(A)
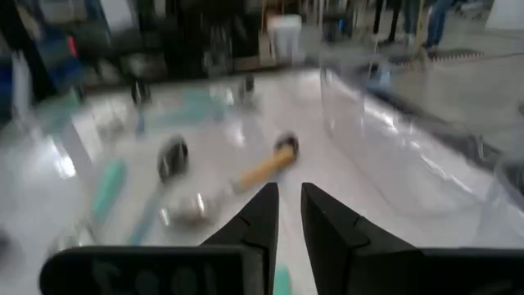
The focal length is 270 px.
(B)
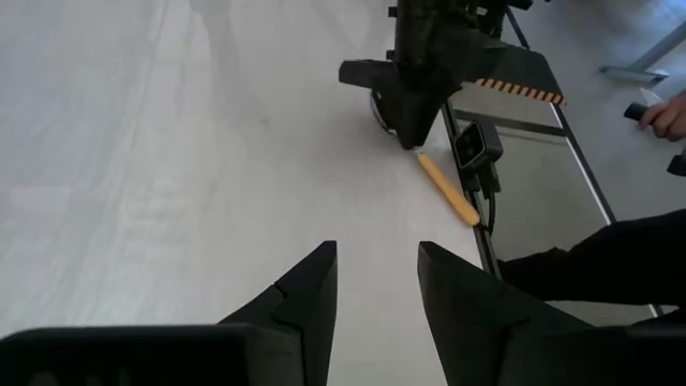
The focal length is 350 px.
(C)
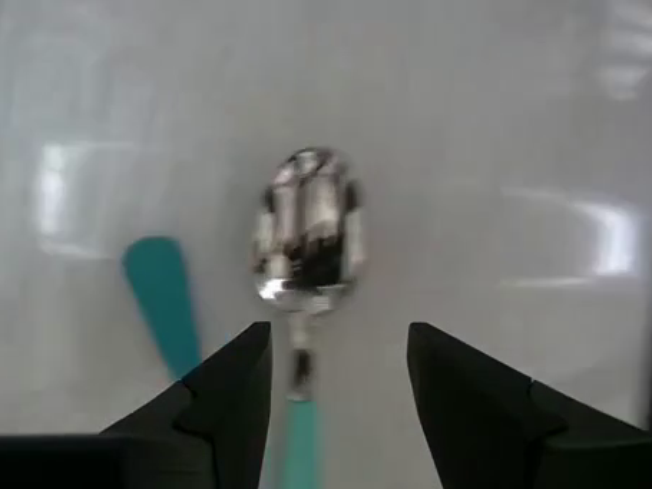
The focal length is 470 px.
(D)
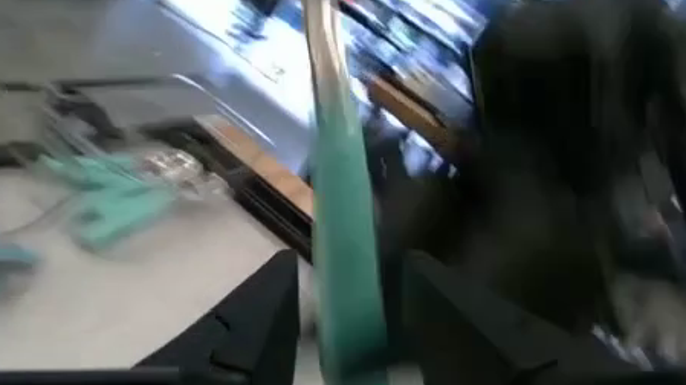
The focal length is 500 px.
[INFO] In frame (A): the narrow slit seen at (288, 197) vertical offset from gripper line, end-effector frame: Down: 10.4 cm
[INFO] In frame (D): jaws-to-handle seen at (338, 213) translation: Left: 0.3 cm; up: 1.3 cm; forward: 0.3 cm
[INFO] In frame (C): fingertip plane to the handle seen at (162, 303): 6.2 cm
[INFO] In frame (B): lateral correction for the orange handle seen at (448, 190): Right: 10.5 cm
